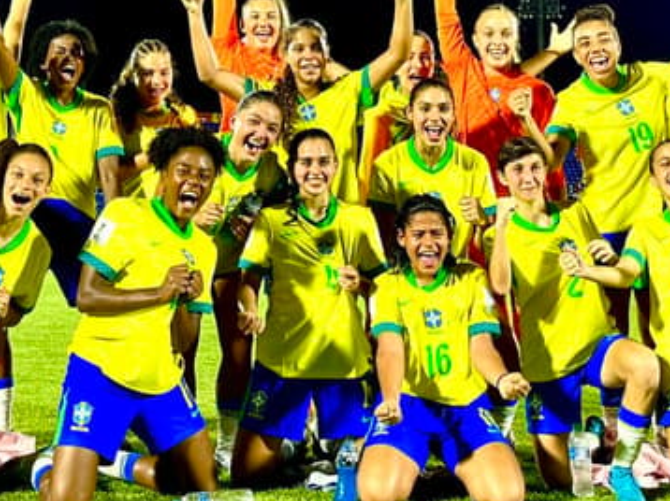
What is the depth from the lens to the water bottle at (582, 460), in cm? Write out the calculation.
Edges: (582, 431), (580, 498)
Real span parallel to the image plane ~ 29.5 cm
Span in pixels = sqrt((582 - 580)**2 + (498 - 431)**2) = 67 px
Focal length ~ 1020 px
Distance from the camera = focal length * real span / span in pixels = 1020 * 29.5 / 67 = 449.1 cm
